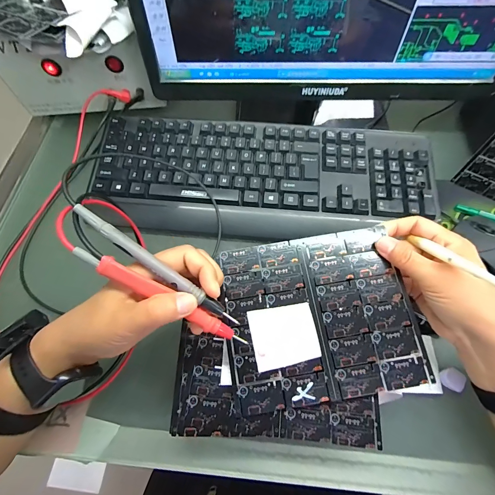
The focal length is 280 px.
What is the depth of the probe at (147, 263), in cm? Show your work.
Edge pixels: (72, 206), (237, 324)
Physical span: about 15.0 cm
Span in pixels = sqrt((237 - 72)^2 + (324 - 206)^2) = 203 px
Distance = focal length * physical span / span in pixels = 280 * 15.0 / 203 = 20.7 cm
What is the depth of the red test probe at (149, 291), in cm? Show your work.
Edge pixels: (74, 247), (247, 344)
Physical span: about 14.7 cm
Span in pixels = sqrt((247 - 74)^2 + (344 - 247)^2) = 198 px
Distance = focal length * physical span / span in pixels = 280 * 14.7 / 198 = 20.8 cm
